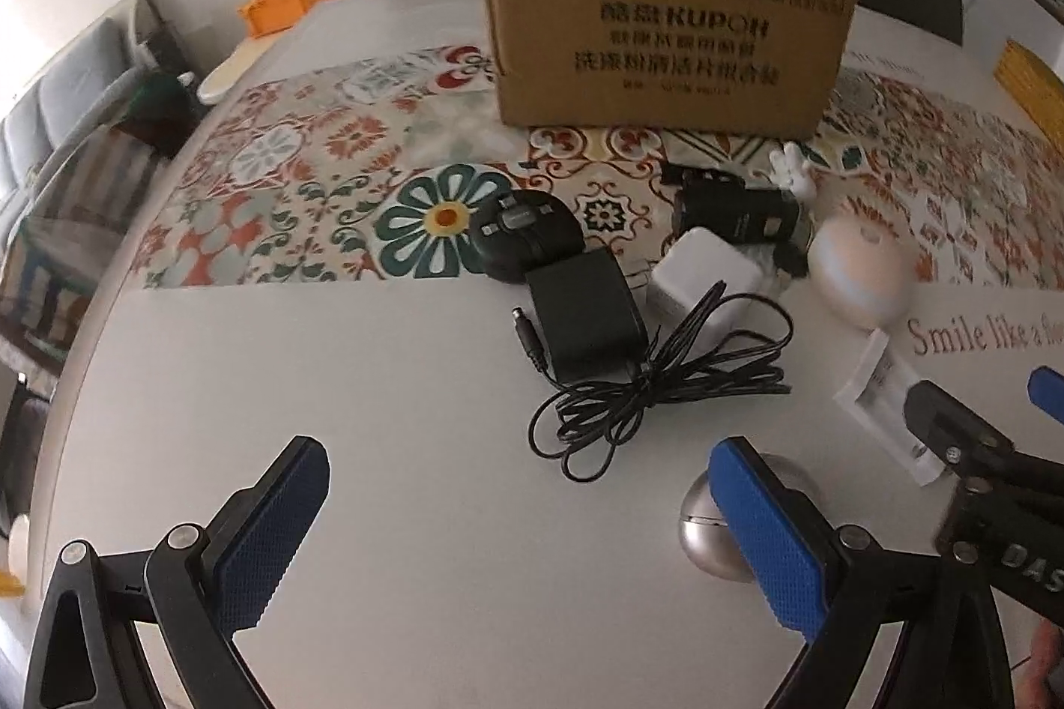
Operator: Judging by the image, how wide do you think the black adapter is? Round it.
Robot: 4 centimetres
Operator: Which of the small white figurine or the black adapter is the shorter distance from the camera?
Robot: the black adapter
